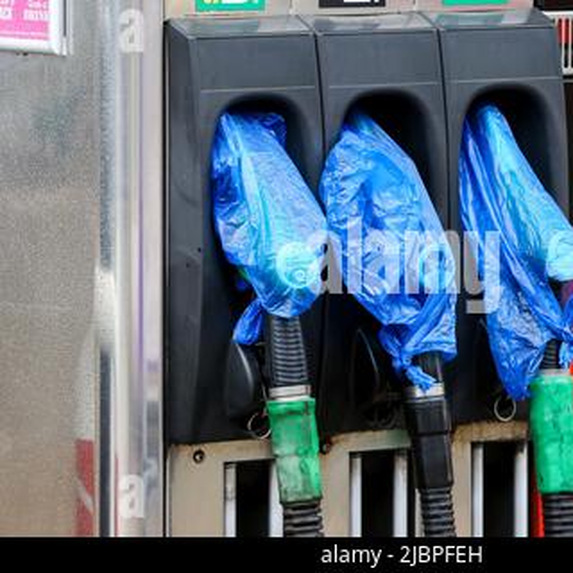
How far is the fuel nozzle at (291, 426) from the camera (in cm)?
731.2
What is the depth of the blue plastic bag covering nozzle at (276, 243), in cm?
731.6
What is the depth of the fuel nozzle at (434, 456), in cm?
752.3
